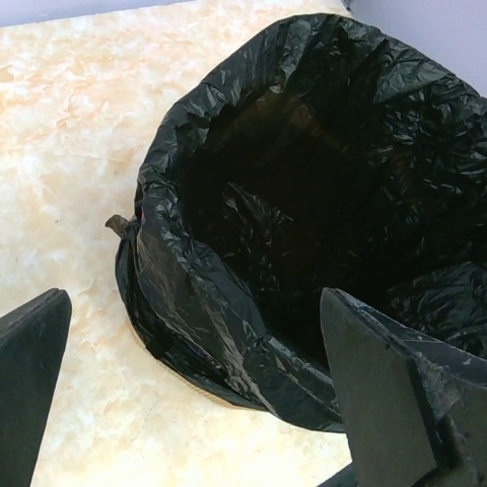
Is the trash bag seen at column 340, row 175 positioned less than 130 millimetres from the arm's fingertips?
no
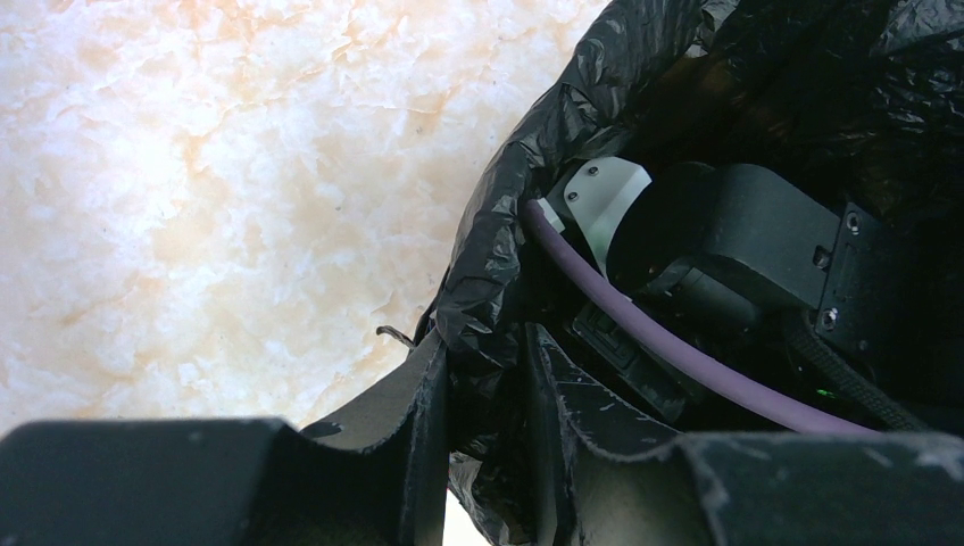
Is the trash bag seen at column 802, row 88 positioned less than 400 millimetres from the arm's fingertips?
yes
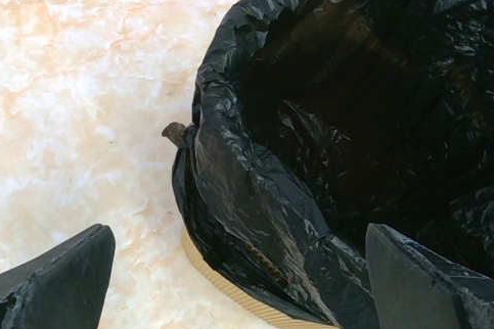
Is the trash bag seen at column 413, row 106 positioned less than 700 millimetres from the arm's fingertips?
yes
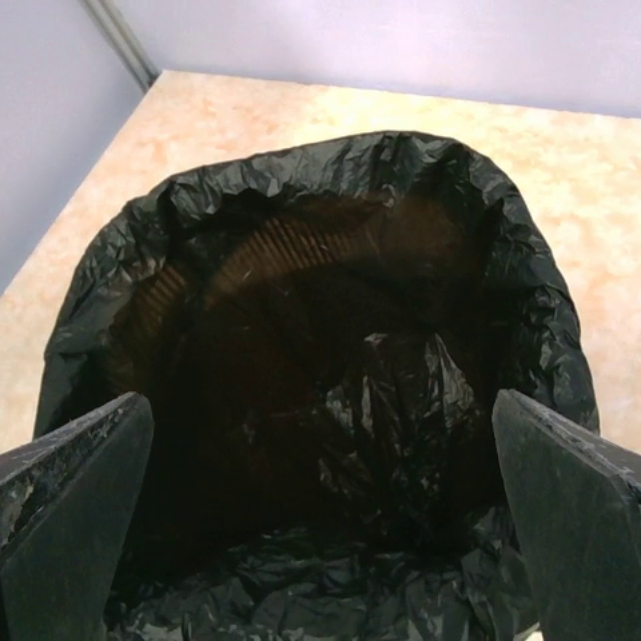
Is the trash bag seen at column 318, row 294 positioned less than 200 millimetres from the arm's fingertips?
no
